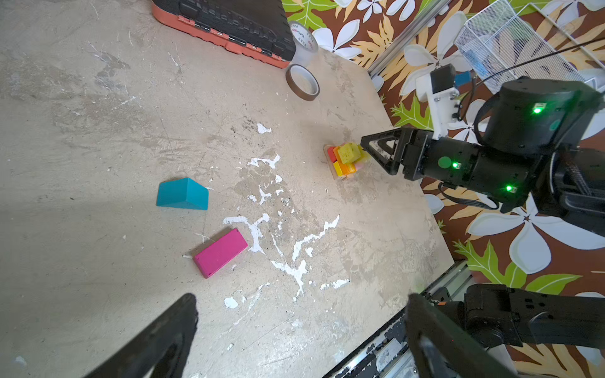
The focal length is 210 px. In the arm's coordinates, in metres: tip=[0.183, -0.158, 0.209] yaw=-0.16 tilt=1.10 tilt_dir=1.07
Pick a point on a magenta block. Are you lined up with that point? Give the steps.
Magenta block: pixel (221, 252)
Spot straight below the gripper: (199, 315)
Error right in the picture: about 0.008 m
Error up in the picture: about 0.064 m
Picture right, in the arm's axes = (cos(yaw), sin(yaw)) = (cos(-0.16), sin(-0.16)) = (0.987, -0.159)
Picture up, in the arm's axes = (-sin(yaw), cos(yaw)) = (0.159, 0.987)
Move = error right * picture right + error up * picture up = 0.008 * (0.987, -0.159) + 0.064 * (0.159, 0.987) = (0.018, 0.062) m
Target = tip + move = (0.183, -0.158) + (0.018, 0.062) = (0.201, -0.096) m
Length of the move = sqrt(0.018^2 + 0.062^2) = 0.065 m
Lined up (within 0.02 m)? 0.065 >= 0.02, so no
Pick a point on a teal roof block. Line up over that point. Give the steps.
Teal roof block: pixel (183, 194)
Spot straight below the gripper: (199, 315)
Error right in the picture: about -0.051 m
Error up in the picture: about 0.118 m
Picture right, in the arm's axes = (cos(yaw), sin(yaw)) = (cos(-0.16), sin(-0.16)) = (0.987, -0.159)
Picture up, in the arm's axes = (-sin(yaw), cos(yaw)) = (0.159, 0.987)
Move = error right * picture right + error up * picture up = -0.051 * (0.987, -0.159) + 0.118 * (0.159, 0.987) = (-0.032, 0.125) m
Target = tip + move = (0.183, -0.158) + (-0.032, 0.125) = (0.151, -0.033) m
Length of the move = sqrt((-0.032)^2 + 0.125^2) = 0.129 m
Lined up already (within 0.02 m)? 0.129 >= 0.02, so no
